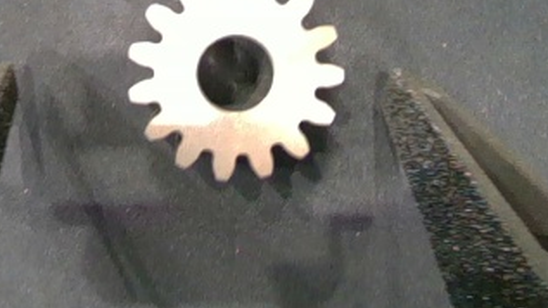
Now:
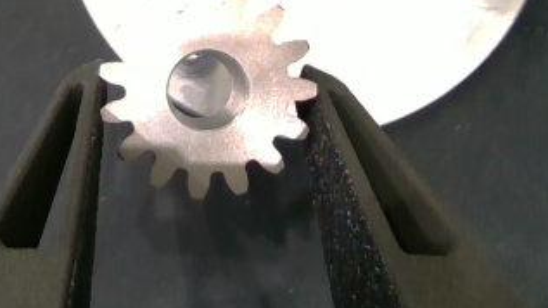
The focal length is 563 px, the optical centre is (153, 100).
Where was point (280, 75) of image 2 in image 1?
moved
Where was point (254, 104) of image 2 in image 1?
moved
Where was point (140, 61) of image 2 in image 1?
moved
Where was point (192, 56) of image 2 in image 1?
moved
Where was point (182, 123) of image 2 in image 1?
moved
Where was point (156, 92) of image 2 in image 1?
moved
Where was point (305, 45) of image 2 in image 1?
moved
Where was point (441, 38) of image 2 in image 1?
out of view
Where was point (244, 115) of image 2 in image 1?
moved
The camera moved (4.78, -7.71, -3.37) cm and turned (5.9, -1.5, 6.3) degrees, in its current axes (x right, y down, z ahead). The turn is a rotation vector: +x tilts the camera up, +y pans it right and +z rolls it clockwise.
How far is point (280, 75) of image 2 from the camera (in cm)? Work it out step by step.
Match in image 1: it moved, so can't triangulate
Depth ~ 10.4 cm
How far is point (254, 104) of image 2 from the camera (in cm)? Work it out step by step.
Match in image 1: it moved, so can't triangulate
Depth ~ 10.3 cm
